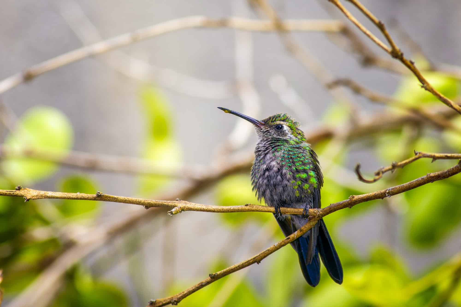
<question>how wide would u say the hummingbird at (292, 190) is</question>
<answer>3.2 cm</answer>
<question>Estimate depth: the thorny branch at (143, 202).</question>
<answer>19.5 cm</answer>
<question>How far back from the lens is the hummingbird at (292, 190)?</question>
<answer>26.3 cm</answer>
